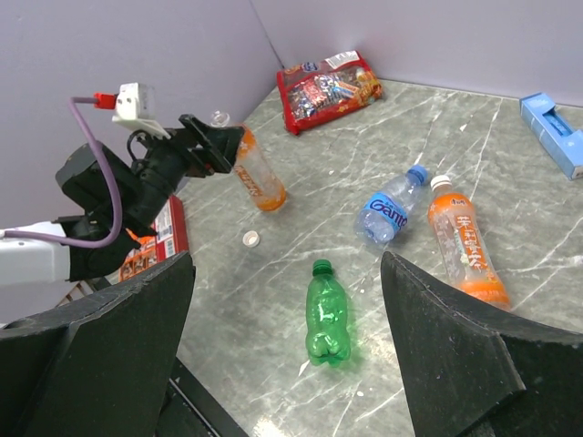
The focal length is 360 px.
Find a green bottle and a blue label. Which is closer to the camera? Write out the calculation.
Green bottle: pixel (326, 339), depth ≈ 45.8 cm
Blue label: pixel (379, 204), depth ≈ 53.4 cm
Comparison: 45.8 < 53.4
Closer: green bottle
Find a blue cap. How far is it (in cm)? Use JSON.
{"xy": [420, 172], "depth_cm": 59.0}
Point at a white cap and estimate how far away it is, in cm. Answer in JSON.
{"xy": [442, 179], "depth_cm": 54.9}
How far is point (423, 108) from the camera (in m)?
0.711
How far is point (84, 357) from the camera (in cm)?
7.5
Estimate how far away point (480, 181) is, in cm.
57.5
